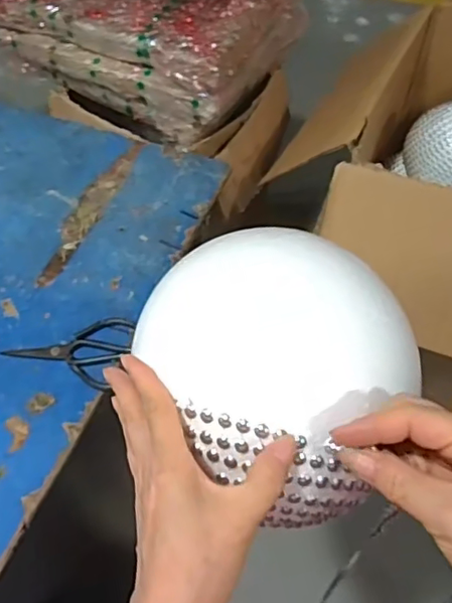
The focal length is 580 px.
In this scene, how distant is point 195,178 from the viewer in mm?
943

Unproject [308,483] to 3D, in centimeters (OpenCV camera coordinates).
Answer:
(4.5, 10.0, 34.5)

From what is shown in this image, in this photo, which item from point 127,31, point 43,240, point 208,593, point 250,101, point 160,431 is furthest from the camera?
point 250,101

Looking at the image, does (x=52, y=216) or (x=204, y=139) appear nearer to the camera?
(x=52, y=216)

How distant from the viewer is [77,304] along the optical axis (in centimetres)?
81.2

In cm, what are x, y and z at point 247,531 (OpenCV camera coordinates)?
(0.9, 11.2, 30.4)

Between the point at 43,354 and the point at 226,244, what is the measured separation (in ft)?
1.50

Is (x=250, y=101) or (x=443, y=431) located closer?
(x=443, y=431)

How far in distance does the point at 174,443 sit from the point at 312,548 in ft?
3.35

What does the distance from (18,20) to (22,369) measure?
2.449 feet

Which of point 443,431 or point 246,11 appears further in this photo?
point 246,11

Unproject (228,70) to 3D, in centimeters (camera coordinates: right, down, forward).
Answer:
(0.4, -39.5, 95.0)

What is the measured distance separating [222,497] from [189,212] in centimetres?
62.5

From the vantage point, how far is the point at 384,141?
1.42 meters

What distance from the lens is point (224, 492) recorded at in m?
0.31

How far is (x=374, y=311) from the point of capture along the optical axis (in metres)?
0.35

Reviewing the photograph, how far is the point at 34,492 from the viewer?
667 millimetres

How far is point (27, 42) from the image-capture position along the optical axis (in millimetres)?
1094

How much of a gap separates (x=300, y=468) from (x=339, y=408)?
0.04 m

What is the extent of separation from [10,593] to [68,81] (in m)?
0.98

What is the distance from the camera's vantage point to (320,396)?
1.104ft

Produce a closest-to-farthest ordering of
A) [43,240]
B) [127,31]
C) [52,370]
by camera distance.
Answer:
[52,370], [43,240], [127,31]

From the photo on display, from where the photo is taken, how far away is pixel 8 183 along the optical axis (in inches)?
37.09
